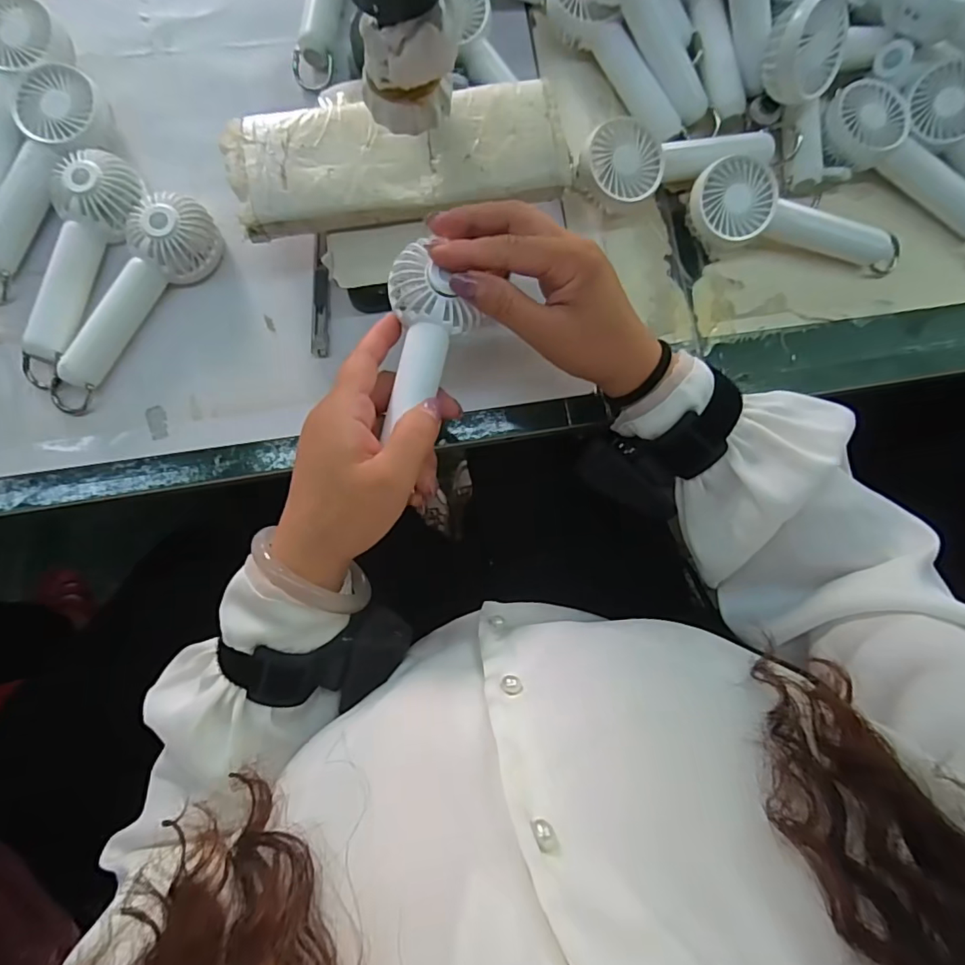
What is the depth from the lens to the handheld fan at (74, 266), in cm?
36.0
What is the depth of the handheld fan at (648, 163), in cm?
38.3
